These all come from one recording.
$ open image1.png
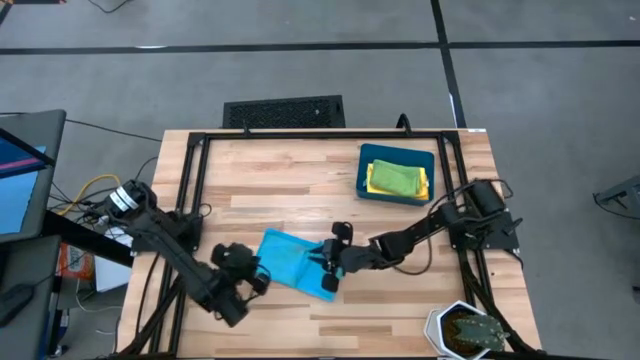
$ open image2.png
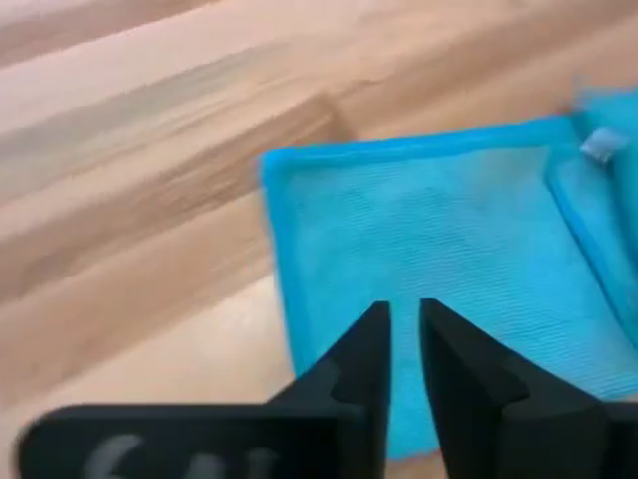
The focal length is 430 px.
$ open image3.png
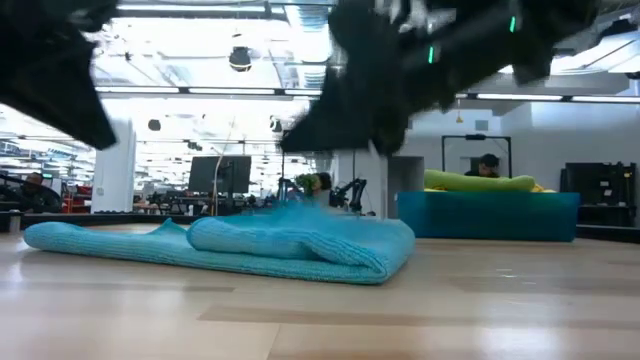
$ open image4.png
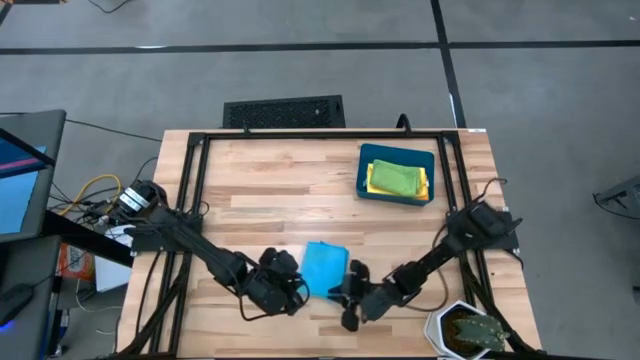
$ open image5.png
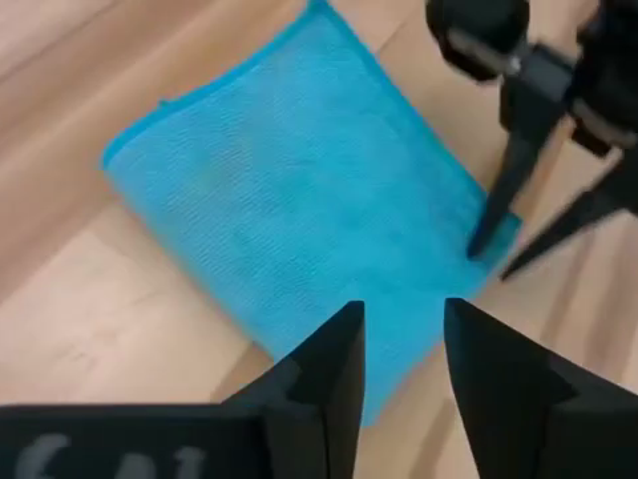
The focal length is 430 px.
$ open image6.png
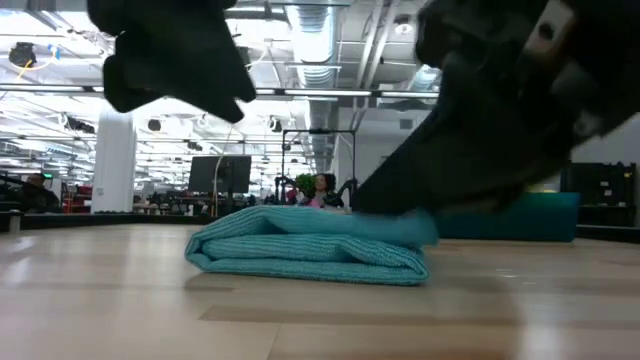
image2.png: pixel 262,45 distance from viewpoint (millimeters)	260
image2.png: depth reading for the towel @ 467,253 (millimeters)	207
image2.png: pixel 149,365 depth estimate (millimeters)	187
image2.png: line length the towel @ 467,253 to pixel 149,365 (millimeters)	152
